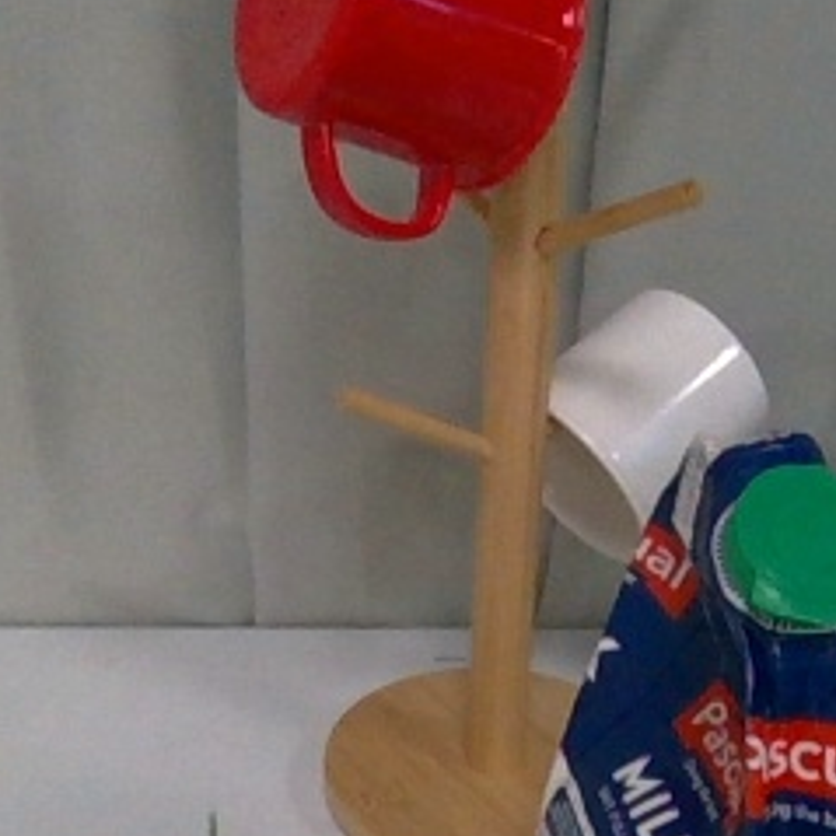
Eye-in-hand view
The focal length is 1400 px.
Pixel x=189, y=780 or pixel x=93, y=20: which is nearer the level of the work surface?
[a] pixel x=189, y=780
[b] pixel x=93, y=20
[a] pixel x=189, y=780
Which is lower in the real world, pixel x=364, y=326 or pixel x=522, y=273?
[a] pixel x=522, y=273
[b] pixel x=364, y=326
[b] pixel x=364, y=326
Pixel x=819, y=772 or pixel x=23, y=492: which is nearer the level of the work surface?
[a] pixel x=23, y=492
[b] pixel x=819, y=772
[a] pixel x=23, y=492
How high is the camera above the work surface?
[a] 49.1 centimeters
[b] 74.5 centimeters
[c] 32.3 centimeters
[c] 32.3 centimeters
